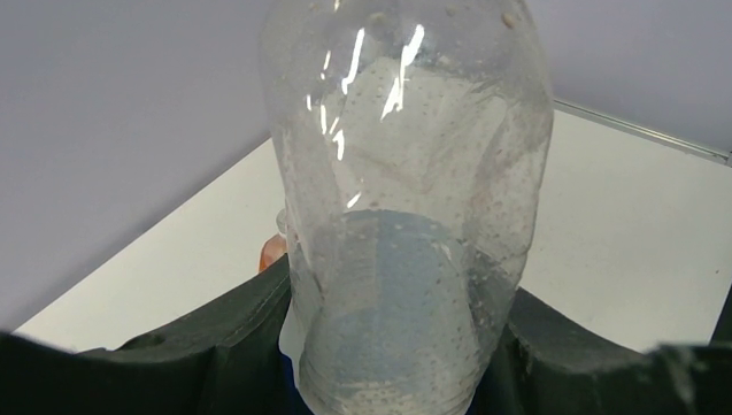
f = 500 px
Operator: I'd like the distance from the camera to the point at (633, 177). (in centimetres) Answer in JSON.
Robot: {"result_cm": 68.7}
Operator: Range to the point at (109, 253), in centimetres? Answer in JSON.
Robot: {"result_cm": 74.4}
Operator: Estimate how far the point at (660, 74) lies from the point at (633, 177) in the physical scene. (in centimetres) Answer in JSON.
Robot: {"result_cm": 18.1}
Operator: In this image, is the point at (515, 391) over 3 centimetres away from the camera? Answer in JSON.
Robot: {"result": true}
